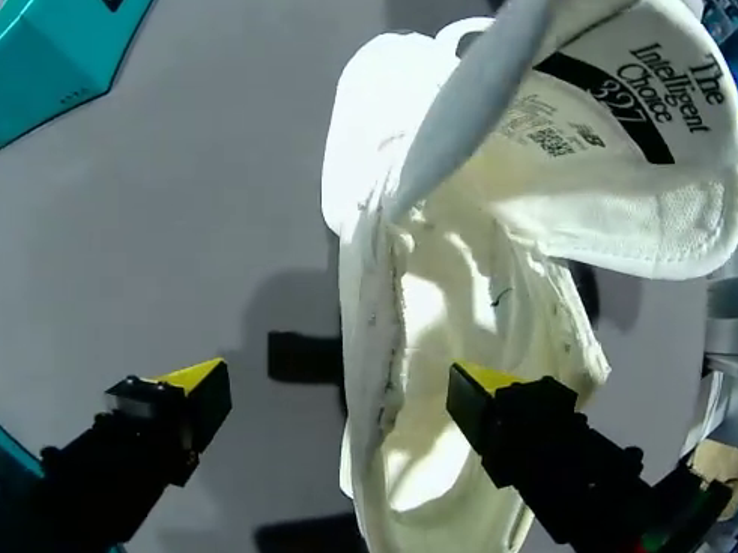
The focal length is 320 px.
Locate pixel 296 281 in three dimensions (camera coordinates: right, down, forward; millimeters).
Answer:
(-42, 3, 182)

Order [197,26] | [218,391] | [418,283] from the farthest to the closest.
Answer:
[197,26] → [418,283] → [218,391]

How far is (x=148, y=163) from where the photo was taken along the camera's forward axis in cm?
18.5

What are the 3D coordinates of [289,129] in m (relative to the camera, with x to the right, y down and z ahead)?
(-0.052, -0.096, 0.189)

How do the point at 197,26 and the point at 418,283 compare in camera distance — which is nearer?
the point at 418,283

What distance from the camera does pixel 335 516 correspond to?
172mm

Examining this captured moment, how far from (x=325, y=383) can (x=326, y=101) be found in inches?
7.15

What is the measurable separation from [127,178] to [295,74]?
153mm

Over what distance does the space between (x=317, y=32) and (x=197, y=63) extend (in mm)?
104

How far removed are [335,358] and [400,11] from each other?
27.4 centimetres

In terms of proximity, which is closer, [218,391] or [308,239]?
[218,391]

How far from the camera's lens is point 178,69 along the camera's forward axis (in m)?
0.191

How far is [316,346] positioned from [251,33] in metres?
0.250

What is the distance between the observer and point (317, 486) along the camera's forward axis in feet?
0.570

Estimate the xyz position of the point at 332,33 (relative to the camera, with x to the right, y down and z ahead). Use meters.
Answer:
(-0.026, -0.189, 0.195)

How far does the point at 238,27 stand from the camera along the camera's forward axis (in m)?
0.194

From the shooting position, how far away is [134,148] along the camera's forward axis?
18.6 centimetres

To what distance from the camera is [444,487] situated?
0.548 ft

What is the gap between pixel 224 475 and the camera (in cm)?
17.2

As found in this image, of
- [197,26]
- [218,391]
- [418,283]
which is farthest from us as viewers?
[197,26]

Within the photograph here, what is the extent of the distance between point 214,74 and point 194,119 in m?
0.044

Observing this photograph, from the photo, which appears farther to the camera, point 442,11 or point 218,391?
point 442,11

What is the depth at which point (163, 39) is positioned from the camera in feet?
0.634
